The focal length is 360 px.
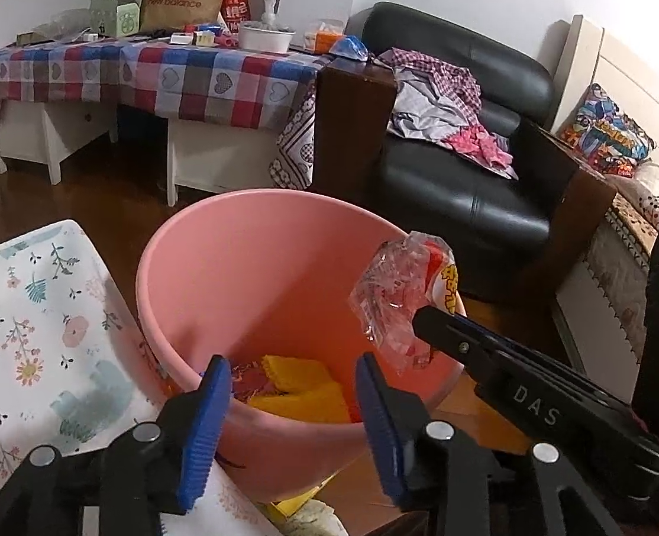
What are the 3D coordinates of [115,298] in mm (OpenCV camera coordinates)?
(-147, 21, 220)

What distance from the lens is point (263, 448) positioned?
0.562 feet

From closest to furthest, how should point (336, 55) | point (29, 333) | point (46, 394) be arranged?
point (46, 394)
point (29, 333)
point (336, 55)

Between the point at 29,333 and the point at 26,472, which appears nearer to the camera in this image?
the point at 26,472

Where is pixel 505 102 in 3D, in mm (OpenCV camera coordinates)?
(679, -623, 1166)

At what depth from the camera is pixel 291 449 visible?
0.16 m

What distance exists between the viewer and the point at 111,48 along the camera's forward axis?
2.469ft

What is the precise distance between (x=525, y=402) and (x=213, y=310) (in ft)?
0.90

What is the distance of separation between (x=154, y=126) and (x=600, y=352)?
6.276 ft

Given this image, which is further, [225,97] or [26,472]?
[225,97]

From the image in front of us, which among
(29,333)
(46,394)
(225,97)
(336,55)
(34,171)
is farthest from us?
(34,171)

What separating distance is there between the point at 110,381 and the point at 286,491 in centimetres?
18.4

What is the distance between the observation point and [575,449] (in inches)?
3.36

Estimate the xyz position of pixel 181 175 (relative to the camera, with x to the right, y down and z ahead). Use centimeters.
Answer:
(-46.4, -29.6, 106.1)

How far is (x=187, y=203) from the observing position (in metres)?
1.13

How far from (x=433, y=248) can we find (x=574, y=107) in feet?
4.99

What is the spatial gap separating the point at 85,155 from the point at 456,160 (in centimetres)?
143.3

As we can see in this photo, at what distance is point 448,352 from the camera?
172 mm

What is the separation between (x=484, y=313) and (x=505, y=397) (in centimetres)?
105.5

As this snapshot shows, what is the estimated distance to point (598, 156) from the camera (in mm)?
1097

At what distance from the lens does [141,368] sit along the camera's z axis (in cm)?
18.6

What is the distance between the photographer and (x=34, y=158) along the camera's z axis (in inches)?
39.68
